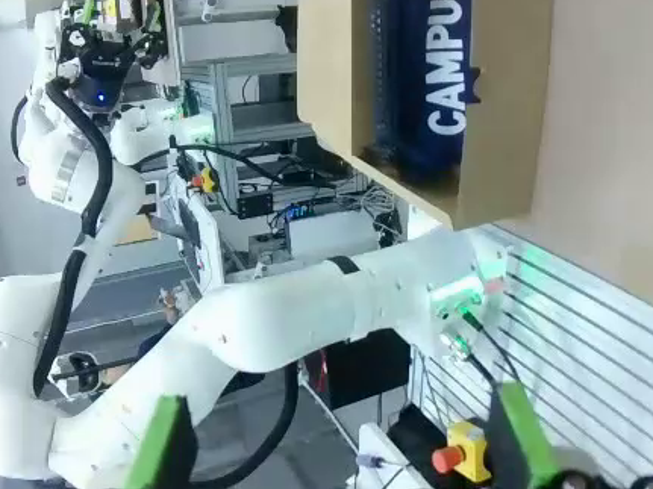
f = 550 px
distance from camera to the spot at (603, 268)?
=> about 373mm
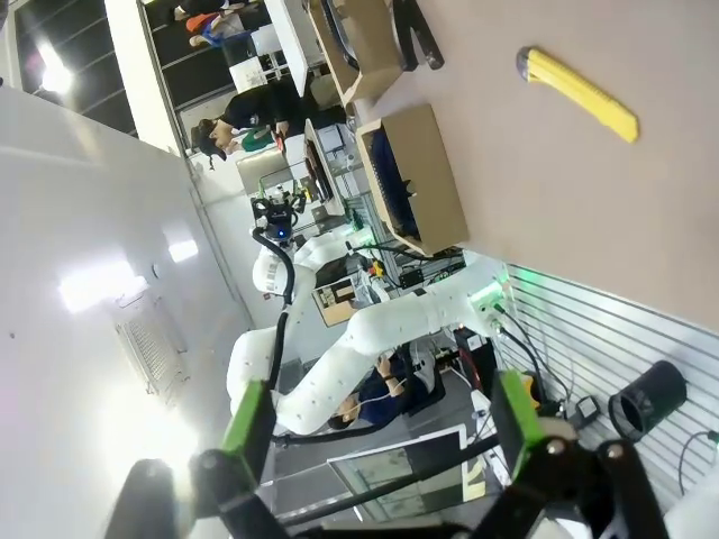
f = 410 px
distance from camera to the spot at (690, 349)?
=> about 394mm
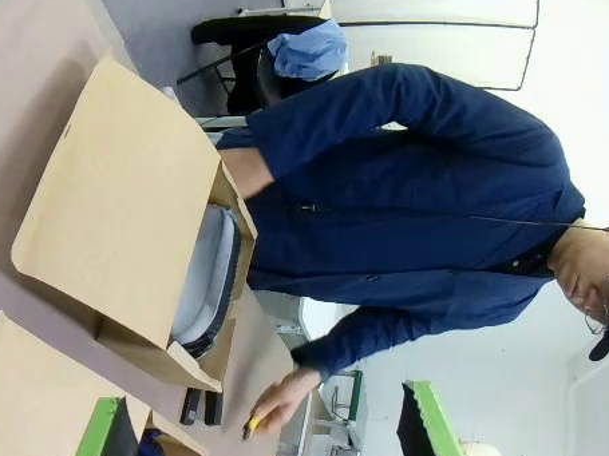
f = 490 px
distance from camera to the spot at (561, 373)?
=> about 3732mm
